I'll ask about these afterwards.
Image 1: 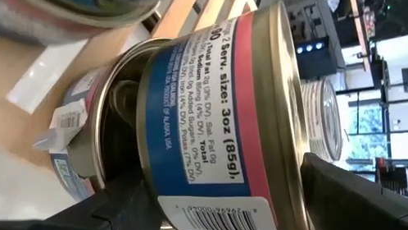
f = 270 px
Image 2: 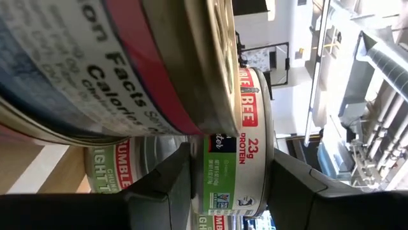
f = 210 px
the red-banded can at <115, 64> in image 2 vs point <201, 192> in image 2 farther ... point <201, 192> in image 2
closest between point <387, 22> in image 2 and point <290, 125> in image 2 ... point <387, 22> in image 2
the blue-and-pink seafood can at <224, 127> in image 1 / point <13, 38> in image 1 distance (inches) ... 3.6
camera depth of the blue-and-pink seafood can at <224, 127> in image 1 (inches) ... 2.9
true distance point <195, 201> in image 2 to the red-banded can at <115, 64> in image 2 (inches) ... 2.8
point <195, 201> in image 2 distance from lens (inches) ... 3.6
